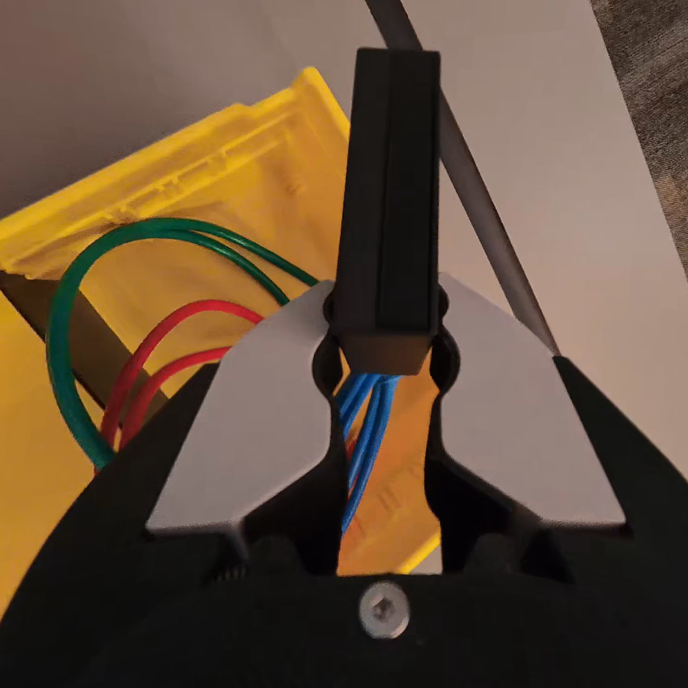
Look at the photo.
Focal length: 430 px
please estimate depth for the point at (249, 130)
Answer in a sentence.
The camera is 187mm from the point at (249, 130).
Does the camera see the point at (162, 431) at a greater distance than the point at (459, 269)?
No.
distance from camera to the point at (58, 6)? Tell me briefly.
Somewhere near 231mm.
